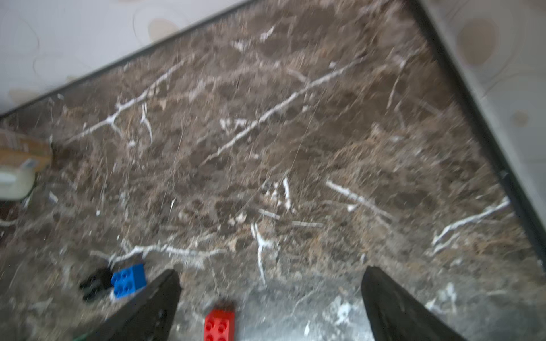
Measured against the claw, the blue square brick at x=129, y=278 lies left.
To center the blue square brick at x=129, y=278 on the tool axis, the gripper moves 197 mm to the left and 154 mm down.
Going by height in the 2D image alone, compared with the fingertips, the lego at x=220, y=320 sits lower.
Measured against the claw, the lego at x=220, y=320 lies left.
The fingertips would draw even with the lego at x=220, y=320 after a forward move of 68 mm.
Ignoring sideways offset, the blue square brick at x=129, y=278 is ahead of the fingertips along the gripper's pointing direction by 107 mm.
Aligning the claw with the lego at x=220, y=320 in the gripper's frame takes 64 mm to the left and 168 mm down.
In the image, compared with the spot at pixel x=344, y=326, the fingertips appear higher.
